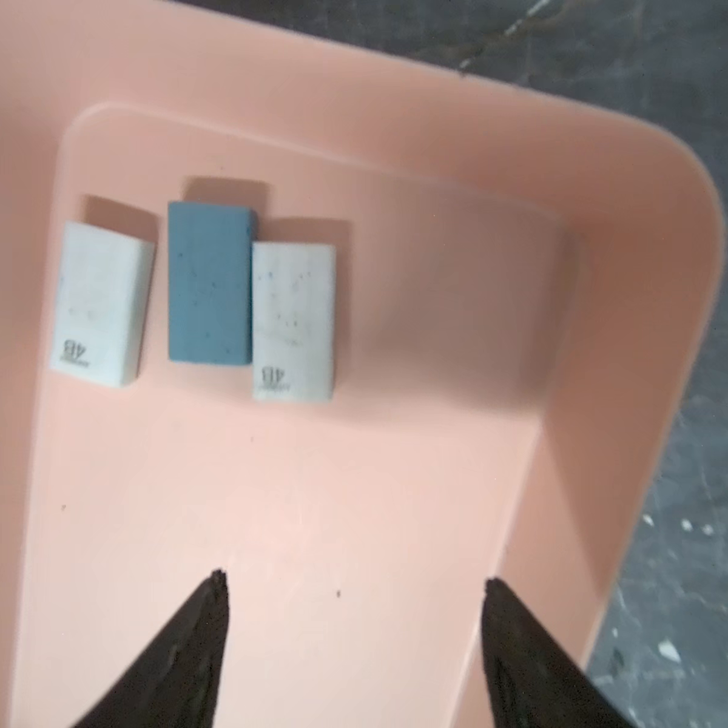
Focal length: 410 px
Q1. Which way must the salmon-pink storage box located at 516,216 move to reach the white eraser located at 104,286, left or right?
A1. left

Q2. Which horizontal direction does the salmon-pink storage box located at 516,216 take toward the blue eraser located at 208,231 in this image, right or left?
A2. left

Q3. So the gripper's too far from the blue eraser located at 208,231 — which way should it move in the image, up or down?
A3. up

